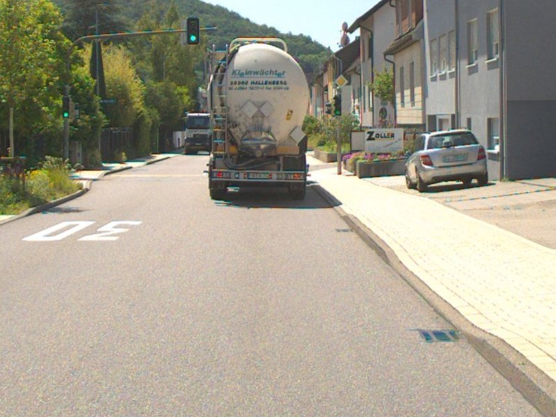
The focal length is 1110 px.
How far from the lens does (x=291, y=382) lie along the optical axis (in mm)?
7255

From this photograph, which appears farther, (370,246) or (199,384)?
(370,246)

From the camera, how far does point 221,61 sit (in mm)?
26729

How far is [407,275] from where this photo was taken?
1309 centimetres

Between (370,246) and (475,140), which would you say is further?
(475,140)

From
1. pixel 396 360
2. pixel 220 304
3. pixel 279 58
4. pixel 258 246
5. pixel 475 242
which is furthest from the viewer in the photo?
pixel 279 58

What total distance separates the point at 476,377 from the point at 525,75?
841 inches

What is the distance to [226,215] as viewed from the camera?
77.2 ft

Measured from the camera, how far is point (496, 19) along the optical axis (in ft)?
96.9

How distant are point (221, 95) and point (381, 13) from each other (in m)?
35.9

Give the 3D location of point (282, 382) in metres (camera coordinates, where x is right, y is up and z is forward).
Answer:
(0.03, -1.07, 7.27)

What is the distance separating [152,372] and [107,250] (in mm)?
8787

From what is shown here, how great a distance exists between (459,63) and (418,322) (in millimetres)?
25876

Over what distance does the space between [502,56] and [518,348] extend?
21010mm

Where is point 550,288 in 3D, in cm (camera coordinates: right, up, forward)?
(264, -74, 1078)

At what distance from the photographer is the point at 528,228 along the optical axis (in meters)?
16.9

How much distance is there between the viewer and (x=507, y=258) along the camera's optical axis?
44.0 ft

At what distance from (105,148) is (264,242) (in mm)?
48622

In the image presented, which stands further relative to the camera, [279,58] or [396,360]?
[279,58]

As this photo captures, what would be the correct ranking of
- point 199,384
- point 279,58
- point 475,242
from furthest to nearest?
point 279,58, point 475,242, point 199,384

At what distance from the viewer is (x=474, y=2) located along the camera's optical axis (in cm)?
3193

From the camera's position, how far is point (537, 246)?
14371 mm

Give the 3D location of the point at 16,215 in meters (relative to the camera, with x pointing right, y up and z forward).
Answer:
(-5.30, -0.13, 22.77)
